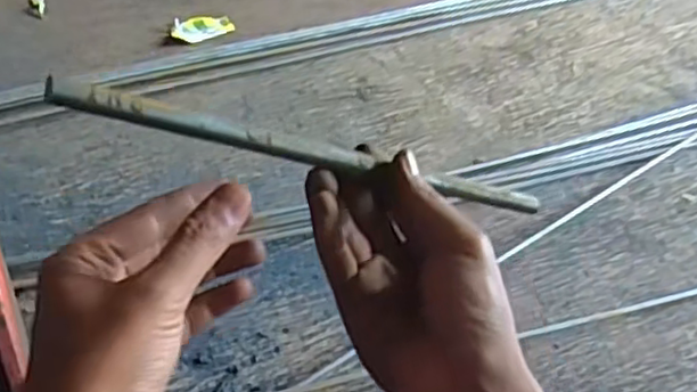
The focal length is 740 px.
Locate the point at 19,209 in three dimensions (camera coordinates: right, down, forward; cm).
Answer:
(-55.2, 2.0, 118.2)

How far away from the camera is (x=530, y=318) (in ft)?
3.979

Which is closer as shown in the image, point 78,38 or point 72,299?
point 72,299

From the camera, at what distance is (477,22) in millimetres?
2010

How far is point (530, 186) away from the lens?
1.441 m

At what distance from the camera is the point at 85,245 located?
28.8 centimetres

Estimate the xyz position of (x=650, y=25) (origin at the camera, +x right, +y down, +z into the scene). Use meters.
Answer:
(0.771, -0.431, 2.127)

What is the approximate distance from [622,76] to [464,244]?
1.626 metres

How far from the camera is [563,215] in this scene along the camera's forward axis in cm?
139.9

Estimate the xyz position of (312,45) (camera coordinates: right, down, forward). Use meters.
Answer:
(-0.091, -0.339, 1.744)

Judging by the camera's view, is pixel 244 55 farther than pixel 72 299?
Yes

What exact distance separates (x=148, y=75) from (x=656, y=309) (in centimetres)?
105.7

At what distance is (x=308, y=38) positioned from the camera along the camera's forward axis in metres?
1.766

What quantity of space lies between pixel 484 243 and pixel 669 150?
1367 mm

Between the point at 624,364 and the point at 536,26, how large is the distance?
3.678 feet

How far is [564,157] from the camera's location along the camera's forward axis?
61.74 inches

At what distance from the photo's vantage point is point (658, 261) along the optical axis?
1.355m

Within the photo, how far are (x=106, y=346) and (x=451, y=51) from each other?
1.714 metres

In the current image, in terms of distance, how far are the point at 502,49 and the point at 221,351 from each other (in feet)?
3.883

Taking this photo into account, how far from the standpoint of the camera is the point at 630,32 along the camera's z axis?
81.64 inches
